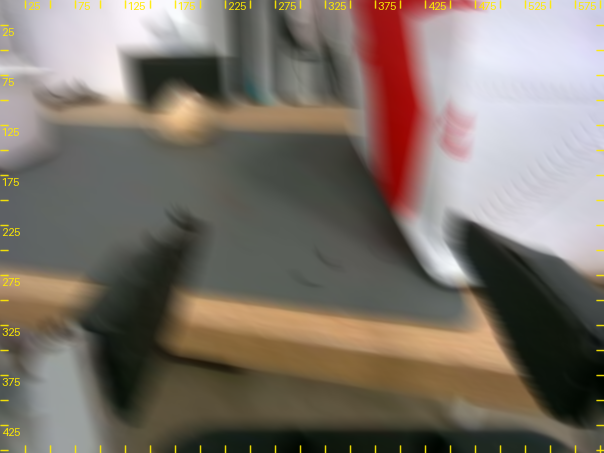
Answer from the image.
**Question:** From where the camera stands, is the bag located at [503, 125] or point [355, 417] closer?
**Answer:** The bag located at [503, 125]

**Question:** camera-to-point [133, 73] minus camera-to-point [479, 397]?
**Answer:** 21.8 inches

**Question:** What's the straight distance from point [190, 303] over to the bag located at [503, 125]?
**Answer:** 8.9 inches

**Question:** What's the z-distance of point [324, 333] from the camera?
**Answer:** 7.8 inches

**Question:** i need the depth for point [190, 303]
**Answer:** 8.8 inches

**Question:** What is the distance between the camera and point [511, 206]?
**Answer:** 7.9 inches

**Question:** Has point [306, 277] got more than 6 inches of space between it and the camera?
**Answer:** Yes

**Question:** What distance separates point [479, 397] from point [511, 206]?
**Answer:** 3.7 inches

